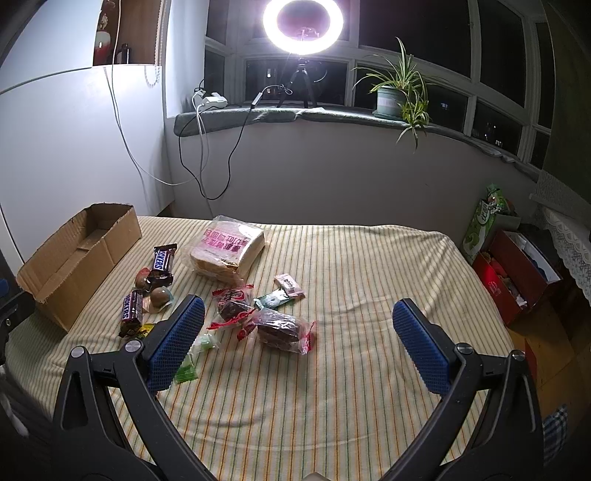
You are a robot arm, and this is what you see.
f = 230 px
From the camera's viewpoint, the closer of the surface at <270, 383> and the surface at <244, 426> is the surface at <244, 426>.
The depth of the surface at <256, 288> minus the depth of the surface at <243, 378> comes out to eleven centimetres.
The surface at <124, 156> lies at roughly forty-eight centimetres from the camera.
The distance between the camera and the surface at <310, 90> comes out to sixty-six centimetres.
